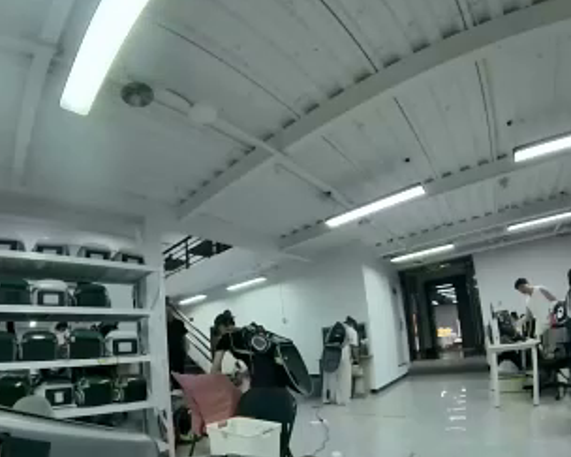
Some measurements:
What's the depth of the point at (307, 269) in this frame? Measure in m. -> About 5.762 m
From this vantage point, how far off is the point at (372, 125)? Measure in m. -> About 2.761 m
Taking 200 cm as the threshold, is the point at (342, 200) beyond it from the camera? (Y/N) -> Y
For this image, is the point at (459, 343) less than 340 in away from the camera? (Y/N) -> Y
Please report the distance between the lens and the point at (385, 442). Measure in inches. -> About 86.1 in
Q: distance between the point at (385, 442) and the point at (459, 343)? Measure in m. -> About 4.031 m
